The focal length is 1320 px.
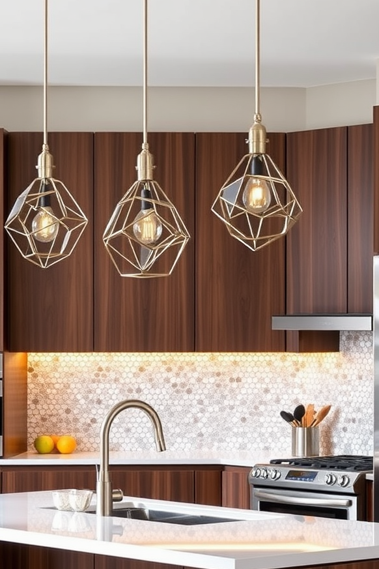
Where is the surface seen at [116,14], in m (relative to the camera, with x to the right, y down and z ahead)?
(-0.31, -1.14, 5.64)

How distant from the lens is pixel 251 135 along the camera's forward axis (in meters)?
3.55

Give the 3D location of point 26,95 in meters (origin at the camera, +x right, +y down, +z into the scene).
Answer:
(-0.88, -1.02, 7.19)

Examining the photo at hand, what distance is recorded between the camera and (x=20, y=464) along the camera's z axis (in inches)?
258

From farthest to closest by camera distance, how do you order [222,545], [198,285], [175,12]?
[198,285]
[175,12]
[222,545]

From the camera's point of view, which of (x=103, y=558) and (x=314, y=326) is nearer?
(x=103, y=558)

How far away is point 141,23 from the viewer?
19.0 feet

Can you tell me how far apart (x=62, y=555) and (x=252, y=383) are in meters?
2.48

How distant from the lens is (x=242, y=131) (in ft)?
23.2

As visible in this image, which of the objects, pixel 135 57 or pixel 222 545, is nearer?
pixel 222 545

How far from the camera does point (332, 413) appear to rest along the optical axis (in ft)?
22.8

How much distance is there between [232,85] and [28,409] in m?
2.09

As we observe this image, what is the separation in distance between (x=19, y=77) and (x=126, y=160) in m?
0.72

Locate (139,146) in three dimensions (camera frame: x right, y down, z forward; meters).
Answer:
(-0.26, -0.71, 6.86)

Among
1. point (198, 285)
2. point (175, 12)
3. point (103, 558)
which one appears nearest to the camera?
point (103, 558)

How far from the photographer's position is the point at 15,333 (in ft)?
22.3

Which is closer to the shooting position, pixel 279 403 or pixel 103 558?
pixel 103 558

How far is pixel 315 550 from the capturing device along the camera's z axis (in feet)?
12.3

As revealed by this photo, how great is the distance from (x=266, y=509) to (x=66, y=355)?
157 centimetres

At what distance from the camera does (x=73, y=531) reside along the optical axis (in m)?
4.08

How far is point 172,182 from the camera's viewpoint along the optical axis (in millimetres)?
6848

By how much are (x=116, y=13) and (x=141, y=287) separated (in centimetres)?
164

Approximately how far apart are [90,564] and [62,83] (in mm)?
3172
